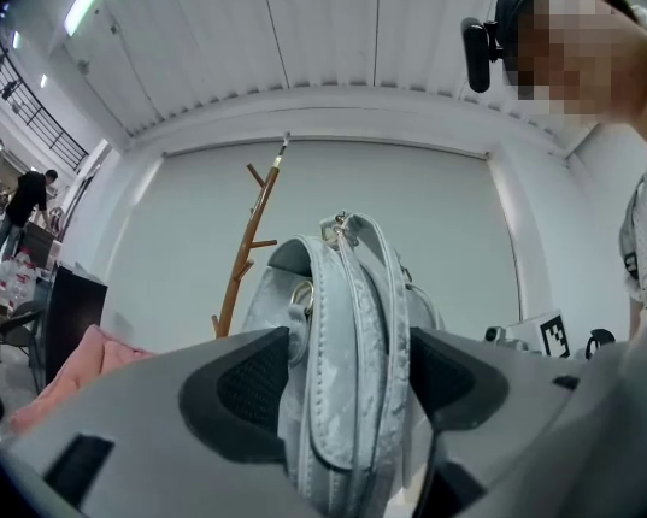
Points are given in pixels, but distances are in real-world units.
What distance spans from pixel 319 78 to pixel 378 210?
3.906 ft

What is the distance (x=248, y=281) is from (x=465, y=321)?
119.2 cm

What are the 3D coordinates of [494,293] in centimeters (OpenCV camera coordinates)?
(95.7, 22.0, 77.0)

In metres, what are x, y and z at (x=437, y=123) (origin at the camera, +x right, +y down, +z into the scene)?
(0.851, -1.030, 0.997)

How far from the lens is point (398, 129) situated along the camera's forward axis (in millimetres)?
1109

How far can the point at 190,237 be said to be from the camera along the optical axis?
46.27 inches

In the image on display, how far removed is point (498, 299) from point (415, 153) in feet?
3.789

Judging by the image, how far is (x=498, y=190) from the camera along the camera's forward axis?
0.940 metres

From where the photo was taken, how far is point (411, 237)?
3.095 ft

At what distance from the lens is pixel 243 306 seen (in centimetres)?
96.6

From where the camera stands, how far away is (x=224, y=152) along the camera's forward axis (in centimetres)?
143.8

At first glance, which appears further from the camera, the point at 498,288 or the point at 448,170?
the point at 448,170

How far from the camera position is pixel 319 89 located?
110.3cm

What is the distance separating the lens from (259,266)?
1022mm

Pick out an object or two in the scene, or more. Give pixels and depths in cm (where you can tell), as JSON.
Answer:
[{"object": "coat rack", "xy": [252, 242], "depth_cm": 54.6}, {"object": "backpack", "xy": [345, 370]}]

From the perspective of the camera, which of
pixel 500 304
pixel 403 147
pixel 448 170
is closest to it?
pixel 500 304

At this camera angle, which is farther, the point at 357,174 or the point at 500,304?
the point at 357,174

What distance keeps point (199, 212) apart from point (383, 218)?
4.340ft
